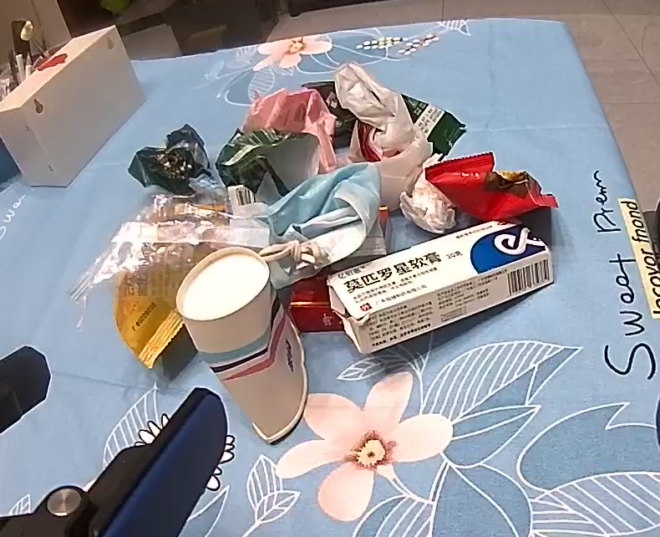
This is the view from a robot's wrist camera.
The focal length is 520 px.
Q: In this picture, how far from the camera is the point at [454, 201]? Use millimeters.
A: 323 millimeters
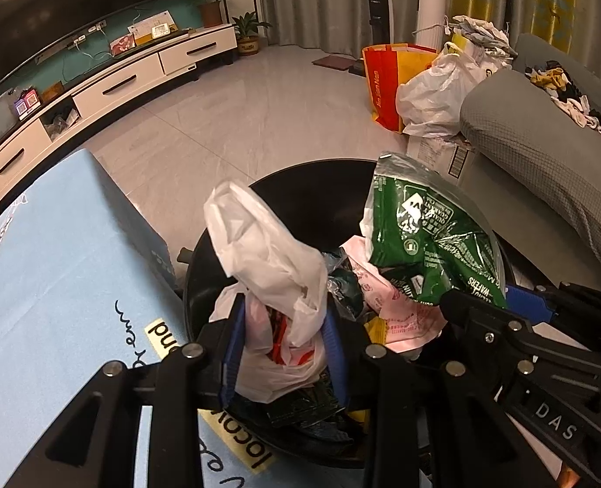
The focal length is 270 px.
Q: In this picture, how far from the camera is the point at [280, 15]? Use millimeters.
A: 1713 millimeters
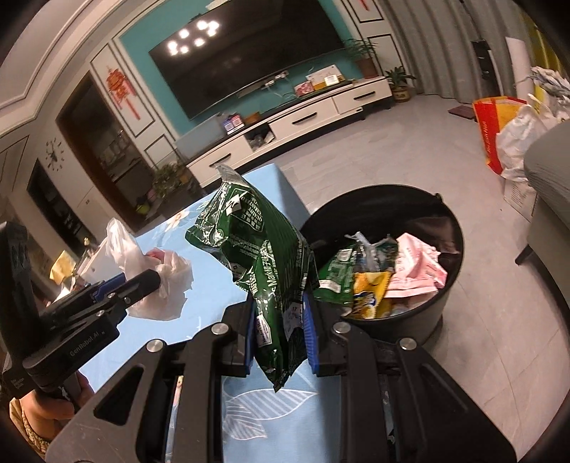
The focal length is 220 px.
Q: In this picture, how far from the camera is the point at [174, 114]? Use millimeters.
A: 1797 millimeters
